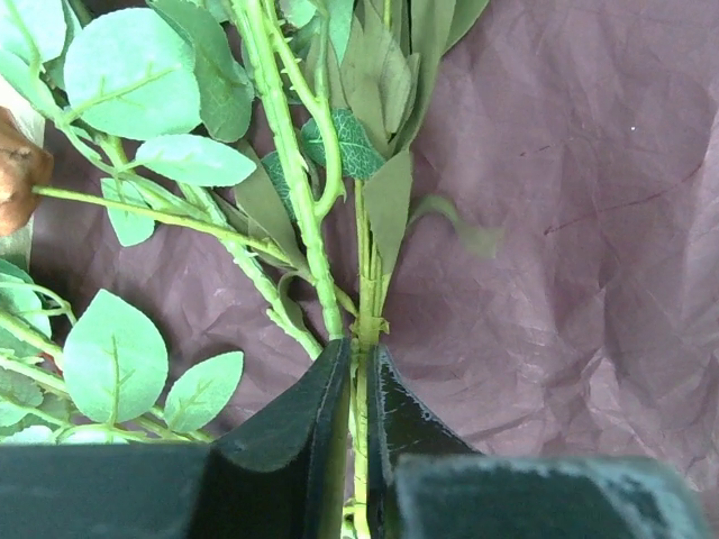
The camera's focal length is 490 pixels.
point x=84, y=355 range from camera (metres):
0.16
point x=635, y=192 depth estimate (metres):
0.12
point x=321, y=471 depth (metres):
0.06
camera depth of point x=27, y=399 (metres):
0.17
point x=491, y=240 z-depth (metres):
0.14
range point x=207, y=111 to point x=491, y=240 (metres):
0.08
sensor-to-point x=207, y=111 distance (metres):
0.13
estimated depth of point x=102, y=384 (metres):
0.16
